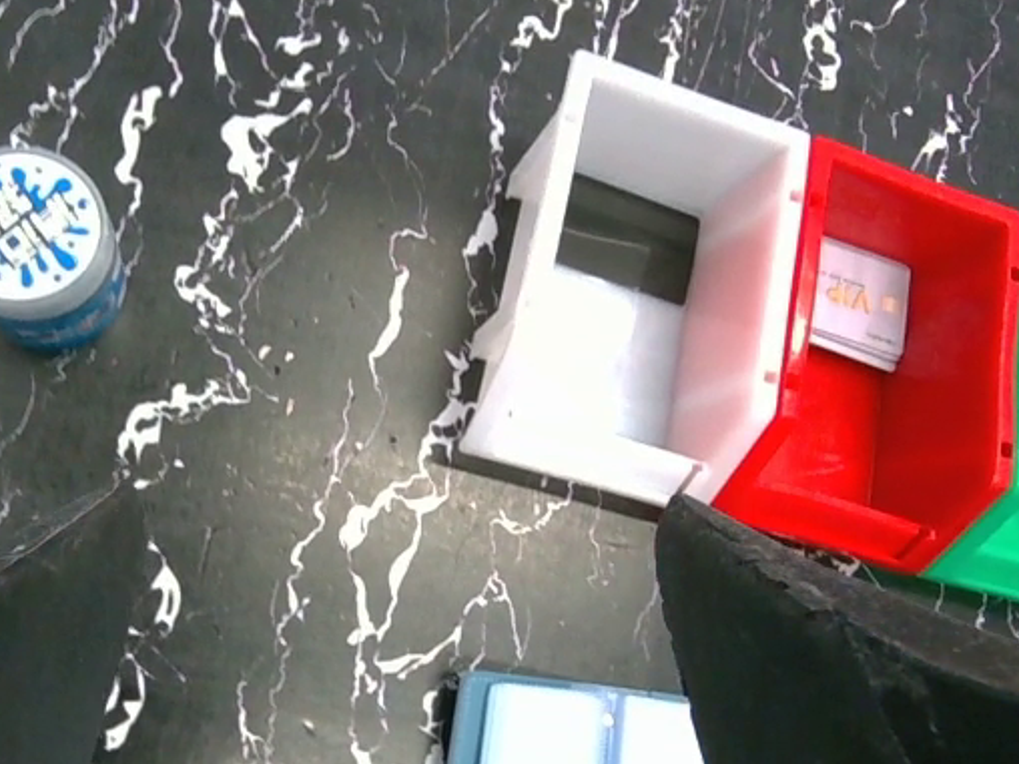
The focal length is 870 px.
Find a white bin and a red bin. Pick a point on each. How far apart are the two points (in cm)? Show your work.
White bin: at (626, 400), depth ≈ 44.1 cm
Red bin: at (875, 470), depth ≈ 46.2 cm
Gap across the image ≈ 14.4 cm
Depth gap = 46.2 - 44.1 = 2.1 cm
Total distance = √(gap across the image² + depth gap²) = √(14.4² + 2.1²) = 14.6 cm
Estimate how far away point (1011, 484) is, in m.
0.388
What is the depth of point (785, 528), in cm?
41.3
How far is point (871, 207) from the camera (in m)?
0.430
